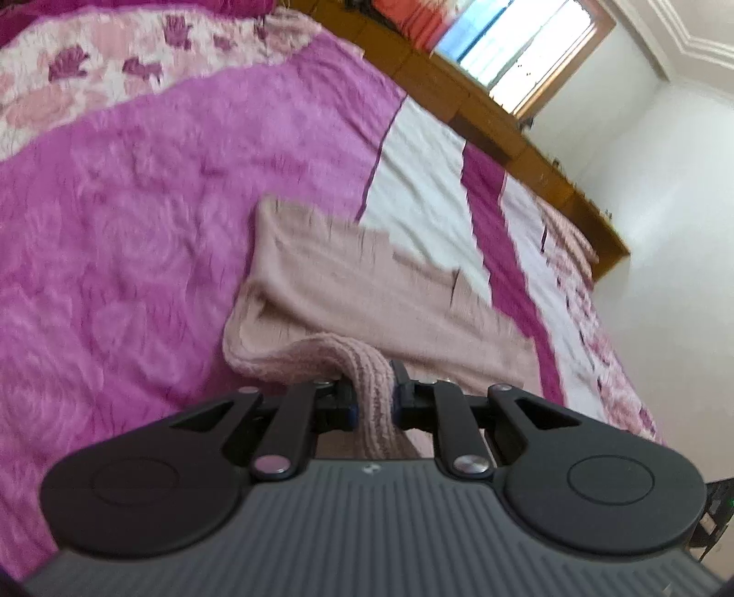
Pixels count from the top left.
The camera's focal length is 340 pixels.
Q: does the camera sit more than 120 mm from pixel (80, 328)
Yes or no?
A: Yes
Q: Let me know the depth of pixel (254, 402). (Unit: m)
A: 0.083
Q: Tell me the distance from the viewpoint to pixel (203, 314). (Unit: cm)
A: 26.1
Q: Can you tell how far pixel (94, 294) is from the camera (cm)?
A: 20.4
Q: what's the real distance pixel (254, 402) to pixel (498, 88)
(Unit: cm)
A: 336.2
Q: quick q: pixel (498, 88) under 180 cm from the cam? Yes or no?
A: No
